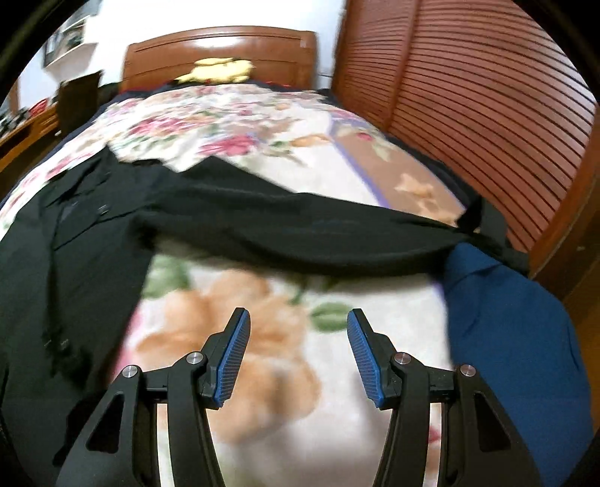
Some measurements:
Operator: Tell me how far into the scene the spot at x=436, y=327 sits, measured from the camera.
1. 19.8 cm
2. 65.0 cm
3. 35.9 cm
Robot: 1.
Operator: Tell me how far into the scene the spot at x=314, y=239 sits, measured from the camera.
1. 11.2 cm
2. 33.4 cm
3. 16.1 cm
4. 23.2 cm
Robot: 4.
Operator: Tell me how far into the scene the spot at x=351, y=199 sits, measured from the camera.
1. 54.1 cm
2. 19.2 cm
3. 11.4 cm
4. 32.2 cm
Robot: 4.
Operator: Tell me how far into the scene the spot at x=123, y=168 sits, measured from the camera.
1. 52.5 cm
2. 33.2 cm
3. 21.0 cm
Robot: 2.
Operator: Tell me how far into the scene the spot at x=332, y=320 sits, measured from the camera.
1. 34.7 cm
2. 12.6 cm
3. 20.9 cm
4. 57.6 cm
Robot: 3.
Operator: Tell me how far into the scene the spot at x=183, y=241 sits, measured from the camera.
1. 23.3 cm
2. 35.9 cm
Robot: 1.
